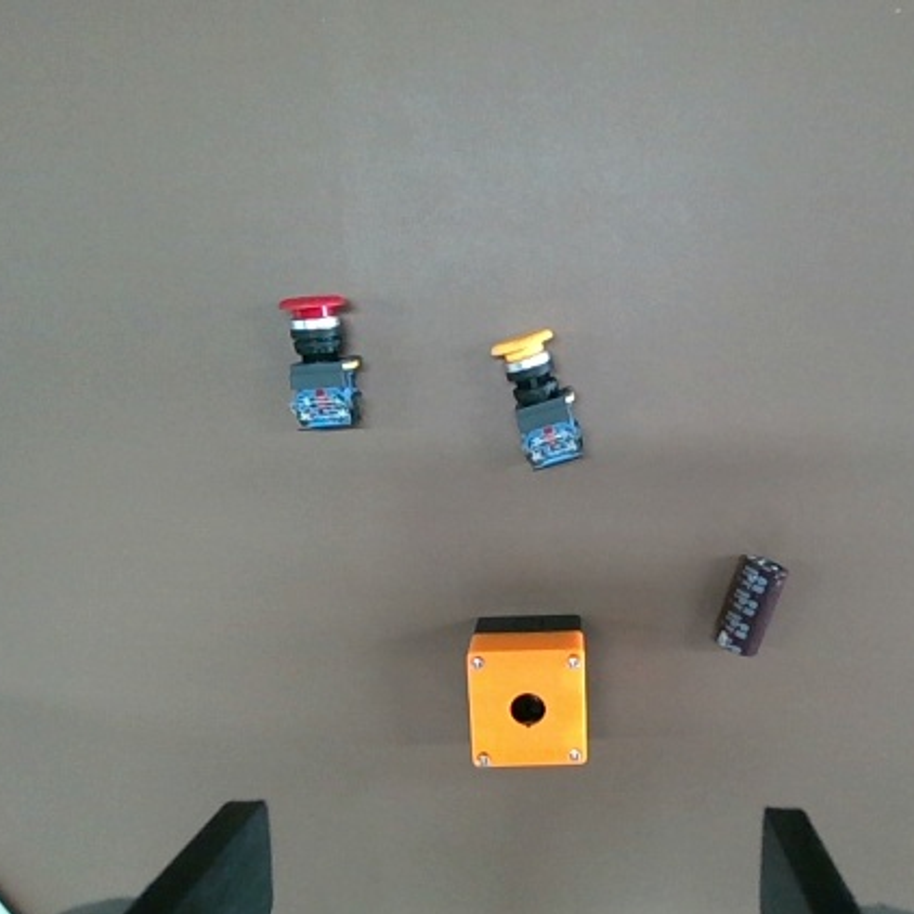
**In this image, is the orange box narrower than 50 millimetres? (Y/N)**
N

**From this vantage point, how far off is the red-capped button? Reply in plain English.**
The red-capped button is at a depth of 493 millimetres.

